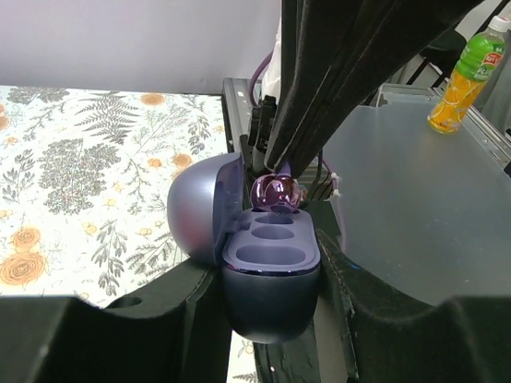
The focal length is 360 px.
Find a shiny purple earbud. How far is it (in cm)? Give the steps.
Location: (275, 194)
Edges: (252, 205), (297, 185)
Size in pixels = sqrt((297 - 252)^2 + (205 - 185)^2) = 49 px
True size: about 1.8 cm
Depth = focal length * true size / size in pixels = 360 * 1.8 / 49 = 13.2 cm
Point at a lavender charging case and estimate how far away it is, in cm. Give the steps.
Location: (267, 256)
Edges: (199, 162), (306, 325)
Size in pixels = sqrt((306 - 199)^2 + (325 - 162)^2) = 195 px
True size: about 5.3 cm
Depth = focal length * true size / size in pixels = 360 * 5.3 / 195 = 9.8 cm
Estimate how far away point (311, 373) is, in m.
0.35
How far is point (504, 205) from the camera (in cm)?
60.2
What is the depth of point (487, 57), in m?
0.62
